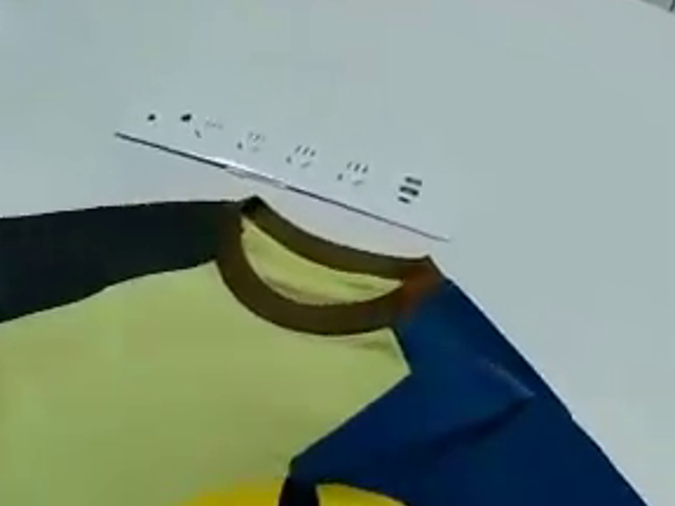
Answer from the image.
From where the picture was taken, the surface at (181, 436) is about 232 millimeters away.
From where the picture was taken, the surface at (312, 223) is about 325 millimeters away.
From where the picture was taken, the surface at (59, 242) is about 312 millimeters away.
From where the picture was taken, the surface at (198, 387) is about 249 millimeters away.
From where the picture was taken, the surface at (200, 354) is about 261 millimeters away.
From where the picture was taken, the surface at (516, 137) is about 380 millimeters away.
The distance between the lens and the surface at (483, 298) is 289 millimeters.
